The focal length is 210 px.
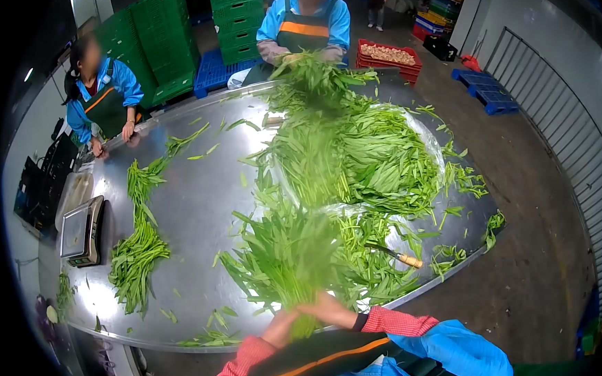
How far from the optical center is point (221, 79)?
7.034ft

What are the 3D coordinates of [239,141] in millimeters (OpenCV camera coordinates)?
(-261, -192, 855)

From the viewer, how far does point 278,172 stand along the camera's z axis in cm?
73.3

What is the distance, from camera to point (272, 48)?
0.841 meters

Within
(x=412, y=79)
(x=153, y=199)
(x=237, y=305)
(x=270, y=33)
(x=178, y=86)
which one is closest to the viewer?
(x=237, y=305)

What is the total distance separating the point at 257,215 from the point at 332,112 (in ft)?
1.515

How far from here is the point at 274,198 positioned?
0.716 metres

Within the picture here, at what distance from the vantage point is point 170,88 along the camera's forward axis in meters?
2.052

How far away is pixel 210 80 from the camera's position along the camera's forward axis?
2.126 metres

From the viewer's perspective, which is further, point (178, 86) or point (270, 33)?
point (178, 86)

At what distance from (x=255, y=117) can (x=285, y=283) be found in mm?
707

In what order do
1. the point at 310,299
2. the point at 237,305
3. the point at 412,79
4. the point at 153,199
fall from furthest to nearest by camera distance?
the point at 412,79, the point at 153,199, the point at 237,305, the point at 310,299

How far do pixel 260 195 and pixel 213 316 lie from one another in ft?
1.462

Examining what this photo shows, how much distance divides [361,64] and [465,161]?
1228mm

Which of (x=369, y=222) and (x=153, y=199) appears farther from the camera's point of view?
(x=153, y=199)

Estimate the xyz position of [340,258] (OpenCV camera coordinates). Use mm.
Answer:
(109, 200, 568)

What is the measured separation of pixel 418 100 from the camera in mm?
928

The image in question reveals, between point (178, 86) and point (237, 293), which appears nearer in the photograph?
point (237, 293)

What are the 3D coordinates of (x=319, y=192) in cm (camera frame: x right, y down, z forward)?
(5.8, 1.2, 65.4)

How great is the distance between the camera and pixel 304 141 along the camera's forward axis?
69.4 cm

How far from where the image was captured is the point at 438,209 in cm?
64.5

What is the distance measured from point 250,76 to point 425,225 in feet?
3.442

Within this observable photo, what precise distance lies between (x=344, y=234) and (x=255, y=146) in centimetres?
48.7
